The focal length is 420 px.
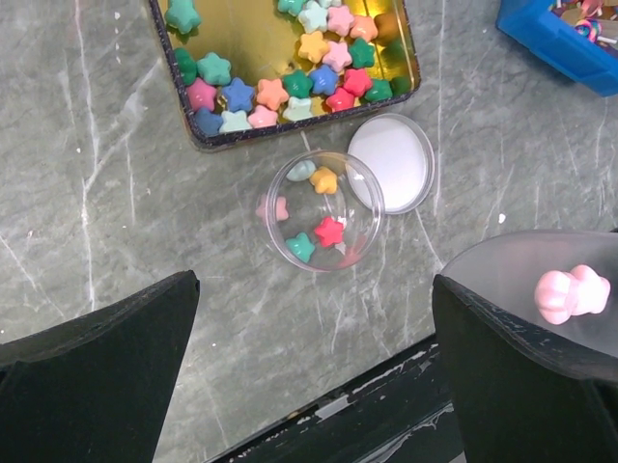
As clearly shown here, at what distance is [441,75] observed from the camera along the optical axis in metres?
0.38

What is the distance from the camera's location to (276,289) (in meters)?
0.33

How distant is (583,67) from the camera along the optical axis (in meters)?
0.38

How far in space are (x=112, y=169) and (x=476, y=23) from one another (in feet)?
1.14

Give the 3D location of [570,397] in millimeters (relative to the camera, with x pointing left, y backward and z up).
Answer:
(-40, -62, -26)

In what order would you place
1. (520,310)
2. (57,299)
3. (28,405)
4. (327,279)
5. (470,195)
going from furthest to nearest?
1. (470,195)
2. (327,279)
3. (57,299)
4. (520,310)
5. (28,405)

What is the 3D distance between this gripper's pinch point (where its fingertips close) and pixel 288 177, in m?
0.18

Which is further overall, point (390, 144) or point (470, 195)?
point (470, 195)

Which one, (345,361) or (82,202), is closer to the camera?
(82,202)

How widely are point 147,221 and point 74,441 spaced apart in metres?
0.23

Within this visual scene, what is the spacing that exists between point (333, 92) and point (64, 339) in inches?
11.16

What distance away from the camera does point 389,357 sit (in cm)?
37.0

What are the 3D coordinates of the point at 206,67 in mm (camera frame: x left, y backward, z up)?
(70, -289, 113)

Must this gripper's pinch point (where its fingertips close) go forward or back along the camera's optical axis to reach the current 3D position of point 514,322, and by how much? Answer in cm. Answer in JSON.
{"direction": "back", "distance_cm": 5.4}

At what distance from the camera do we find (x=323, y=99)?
1.093 ft

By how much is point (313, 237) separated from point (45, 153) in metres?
0.19

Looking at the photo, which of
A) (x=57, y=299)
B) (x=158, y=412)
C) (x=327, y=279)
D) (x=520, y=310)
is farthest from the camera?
(x=327, y=279)

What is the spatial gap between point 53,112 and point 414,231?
290 millimetres

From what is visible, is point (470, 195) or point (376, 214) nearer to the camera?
point (376, 214)

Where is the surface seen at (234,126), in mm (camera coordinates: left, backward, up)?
(52, -297, 74)

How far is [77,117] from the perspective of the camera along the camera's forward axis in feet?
0.93

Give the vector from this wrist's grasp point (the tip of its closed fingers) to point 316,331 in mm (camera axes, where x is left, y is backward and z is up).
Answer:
(-5, -197, -65)

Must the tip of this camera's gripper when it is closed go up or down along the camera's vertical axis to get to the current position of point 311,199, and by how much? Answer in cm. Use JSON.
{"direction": "up", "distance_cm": 4.5}

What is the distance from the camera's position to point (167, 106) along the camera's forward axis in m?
0.30

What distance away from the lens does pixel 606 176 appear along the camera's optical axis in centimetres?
45.8

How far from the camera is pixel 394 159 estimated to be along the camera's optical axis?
1.186ft

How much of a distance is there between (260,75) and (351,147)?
92mm
